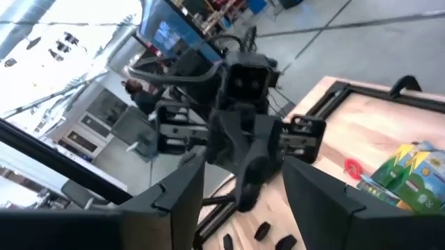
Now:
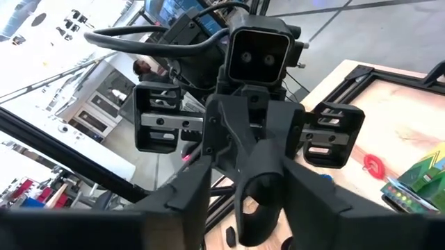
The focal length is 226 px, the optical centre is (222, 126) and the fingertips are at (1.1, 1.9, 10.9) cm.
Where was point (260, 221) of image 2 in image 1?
[252, 194]
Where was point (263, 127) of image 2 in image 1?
[252, 134]
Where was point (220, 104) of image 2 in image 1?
[220, 117]
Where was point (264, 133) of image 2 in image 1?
[253, 139]
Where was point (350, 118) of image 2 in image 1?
[318, 126]
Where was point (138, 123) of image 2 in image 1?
[158, 132]
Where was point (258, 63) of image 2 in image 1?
[247, 86]
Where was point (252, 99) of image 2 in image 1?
[243, 113]
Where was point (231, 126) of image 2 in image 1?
[229, 133]
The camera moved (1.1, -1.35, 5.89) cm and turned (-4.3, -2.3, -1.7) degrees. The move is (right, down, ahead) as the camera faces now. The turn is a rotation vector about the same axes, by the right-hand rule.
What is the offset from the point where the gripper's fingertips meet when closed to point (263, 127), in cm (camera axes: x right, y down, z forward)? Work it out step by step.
Same point in image 1: (252, 134)
Lens distortion: small
With the camera's turn undone = (252, 134) rotated by (4.3, 2.3, 1.7) degrees = (261, 118)
Parallax in y = 118 - 127 = -9 px, too small to triangulate
Depth ≈ 16.7 cm
Right of the camera = (x - centre x) · depth / focal length = (263 - 222) · 16.7 / 226 = 3.0 cm
Down from the camera = (y - centre y) · depth / focal length = (127 - 126) · 16.7 / 226 = 0.1 cm
Offset = (right, down, depth) - fingertips = (3.0, 0.1, 16.7) - (1.1, 1.9, 10.9) = (1.9, -1.8, 5.8) cm
Between the fingers? no
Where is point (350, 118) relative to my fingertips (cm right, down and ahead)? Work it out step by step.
Same point in image 1: (318, 126)
Lens distortion: small
With the camera's turn undone = (318, 126) rotated by (4.3, 2.3, 1.7) degrees = (329, 112)
Parallax in x = 329 - 350 = -21 px
Pixels from centre = 329 - 222 = 107 px
Depth = (focal length · move right - pixels from centre · move ahead) / parallax = (226 · 1.1 - 107 · 5.89) / (-21) = (248.6 - 630.23) / (-21) = -381.63 / (-21) = 18.2 cm
Right of the camera = (x - centre x) · depth / focal length = (350 - 222) · 18.2 / 226 = 10.3 cm
Down from the camera = (y - centre y) · depth / focal length = (118 - 126) · 18.2 / 226 = -0.6 cm
Offset = (right, down, depth) - fingertips = (10.3, -0.6, 18.2) - (1.1, 1.9, 10.9) = (9.2, -2.5, 7.3) cm
Between the fingers? no
